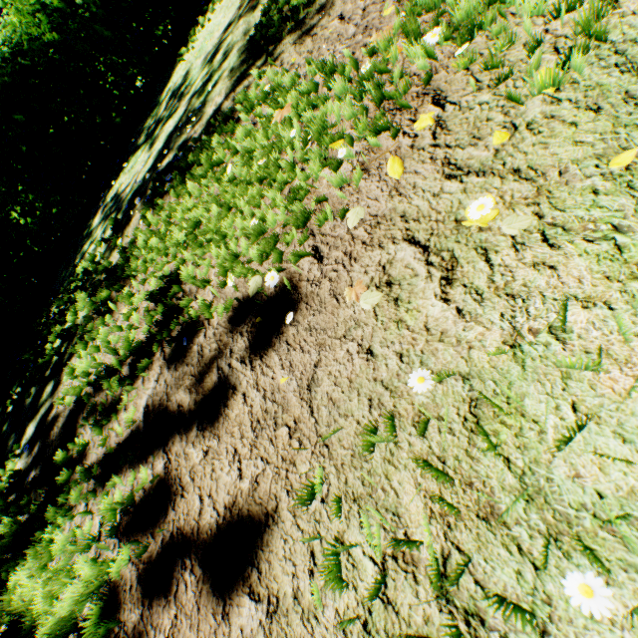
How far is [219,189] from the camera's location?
2381mm

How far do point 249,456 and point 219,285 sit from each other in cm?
107

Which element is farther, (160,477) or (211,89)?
(211,89)

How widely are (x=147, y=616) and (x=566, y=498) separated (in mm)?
1866

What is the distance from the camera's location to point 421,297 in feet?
3.73

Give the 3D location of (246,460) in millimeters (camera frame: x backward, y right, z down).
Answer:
(-1480, -335, 655)

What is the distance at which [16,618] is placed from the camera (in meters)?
2.01

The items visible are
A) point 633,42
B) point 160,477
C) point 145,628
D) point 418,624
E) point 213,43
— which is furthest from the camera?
point 213,43

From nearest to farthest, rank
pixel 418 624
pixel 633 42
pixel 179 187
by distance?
1. pixel 418 624
2. pixel 633 42
3. pixel 179 187

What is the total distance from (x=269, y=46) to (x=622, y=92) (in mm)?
3479

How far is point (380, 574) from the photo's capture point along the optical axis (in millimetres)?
873

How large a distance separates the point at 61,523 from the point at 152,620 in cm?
127

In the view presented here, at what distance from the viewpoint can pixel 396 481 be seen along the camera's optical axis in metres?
1.00

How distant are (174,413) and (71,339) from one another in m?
2.61

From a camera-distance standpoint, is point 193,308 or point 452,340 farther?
point 193,308

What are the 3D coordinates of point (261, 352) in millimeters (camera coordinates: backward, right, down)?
(-1644, -295, 172)

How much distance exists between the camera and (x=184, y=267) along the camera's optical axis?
252cm

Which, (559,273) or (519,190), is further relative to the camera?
(519,190)

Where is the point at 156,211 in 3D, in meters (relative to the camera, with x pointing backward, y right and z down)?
(-3.14, -1.61, -1.06)

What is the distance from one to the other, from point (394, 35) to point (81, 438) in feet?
11.7

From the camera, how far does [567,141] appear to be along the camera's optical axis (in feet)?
3.40

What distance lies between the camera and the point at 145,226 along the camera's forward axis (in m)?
3.46

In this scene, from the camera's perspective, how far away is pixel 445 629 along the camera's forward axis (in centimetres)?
81
